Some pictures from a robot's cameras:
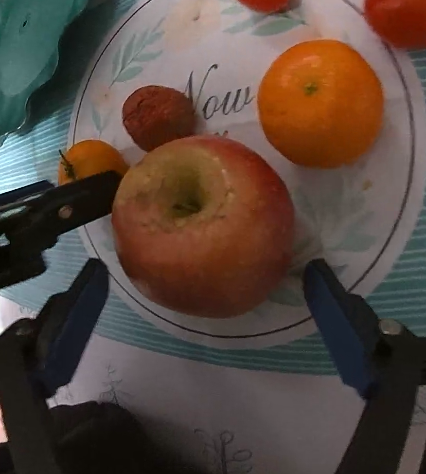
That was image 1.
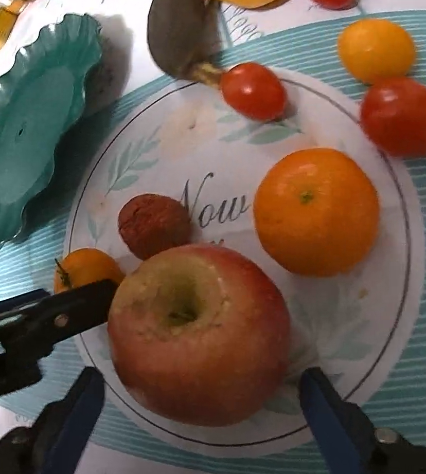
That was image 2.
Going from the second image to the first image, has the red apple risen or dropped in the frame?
risen
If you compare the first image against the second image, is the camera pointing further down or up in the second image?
up
